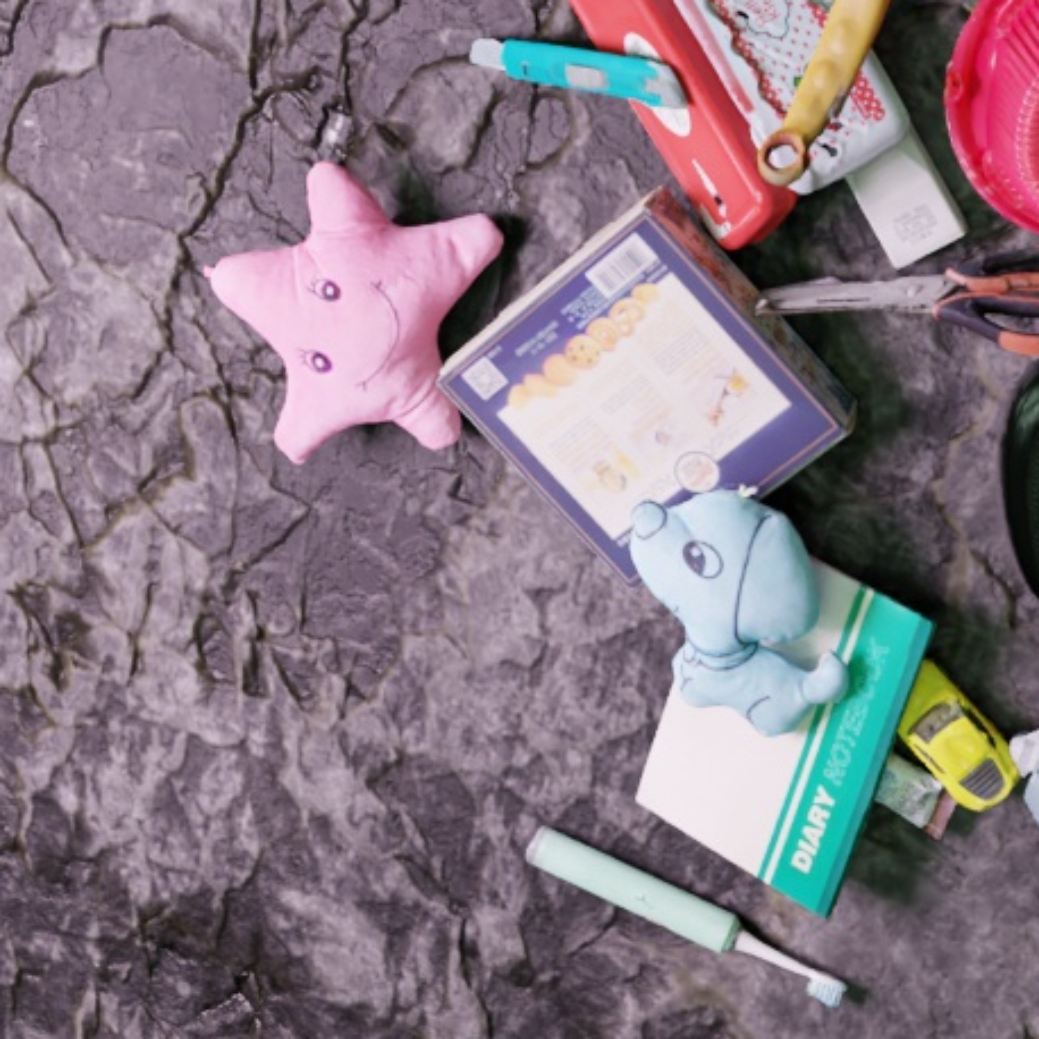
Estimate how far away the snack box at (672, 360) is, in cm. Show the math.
Edge pixels: (571, 254), (775, 489)
Actual size parallel to the image plane ≈ 18.7 cm
Size in the image = sqrt((775 - 571)^2 + (489 - 254)^2) = 311 px
Focal length ≈ 2080 px
Distance from the camera = focal length * actual size / size in the image = 2080 * 18.7 / 311 = 125.1 cm
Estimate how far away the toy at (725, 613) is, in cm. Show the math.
Edge pixels: (698, 494), (778, 736)
Actual size parallel to the image plane ≈ 15.2 cm
Size in the image = sqrt((778 - 698)^2 + (736 - 494)^2) = 255 px
Distance from the camera = focal length * actual size / size in the image = 2080 * 15.2 / 255 = 124.0 cm
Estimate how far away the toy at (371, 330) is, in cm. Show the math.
Edge pixels: (314, 164), (314, 450)
Actual size parallel to the image plane ≈ 17.9 cm
Size in the image = 450 - 164 = 286 px
Distance from the camera = focal length * actual size / size in the image = 2080 * 17.9 / 286 = 130.2 cm
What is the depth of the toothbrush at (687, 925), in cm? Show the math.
Edge pixels: (529, 842), (847, 991)
Actual size parallel to the image plane ≈ 22.7 cm
Size in the image = sqrt((847 - 529)^2 + (991 - 842)^2) = 351 px
Distance from the camera = focal length * actual size / size in the image = 2080 * 22.7 / 351 = 134.5 cm
